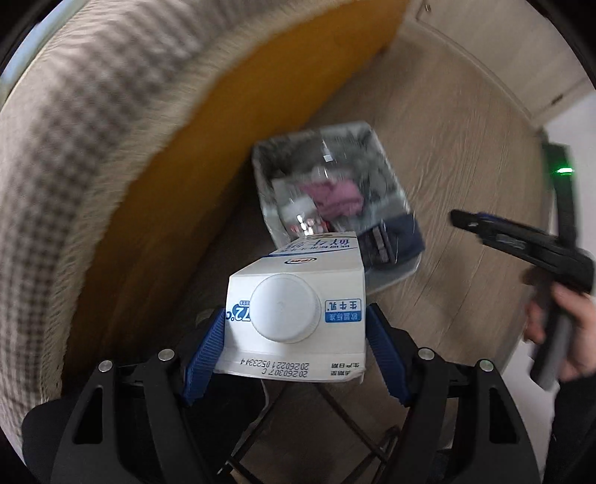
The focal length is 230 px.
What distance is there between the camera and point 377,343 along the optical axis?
0.304 ft

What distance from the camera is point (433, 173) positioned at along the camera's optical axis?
490mm

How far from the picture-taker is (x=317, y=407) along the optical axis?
449mm

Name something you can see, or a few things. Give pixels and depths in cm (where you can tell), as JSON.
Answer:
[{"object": "white milk carton", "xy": [298, 317], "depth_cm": 9.6}, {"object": "trash bin", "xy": [395, 268]}]

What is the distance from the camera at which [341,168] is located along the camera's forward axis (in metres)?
0.372

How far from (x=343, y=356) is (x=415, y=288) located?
1.501ft

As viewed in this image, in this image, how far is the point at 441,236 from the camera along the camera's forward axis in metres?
0.478

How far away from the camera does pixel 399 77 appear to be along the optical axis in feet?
1.703

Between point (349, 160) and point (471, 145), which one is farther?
point (471, 145)

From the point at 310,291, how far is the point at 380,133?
1.802ft

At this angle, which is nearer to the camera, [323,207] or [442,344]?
[323,207]

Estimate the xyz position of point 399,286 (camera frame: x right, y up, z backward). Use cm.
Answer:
(23.3, -8.0, -46.9)

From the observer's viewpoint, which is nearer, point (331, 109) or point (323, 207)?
point (323, 207)

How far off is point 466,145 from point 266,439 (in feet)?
3.315

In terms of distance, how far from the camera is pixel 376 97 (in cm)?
50.8

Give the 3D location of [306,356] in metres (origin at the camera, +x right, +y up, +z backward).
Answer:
(0.005, -0.048, -0.095)

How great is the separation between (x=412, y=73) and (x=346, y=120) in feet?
1.255

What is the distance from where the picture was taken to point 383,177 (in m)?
0.367
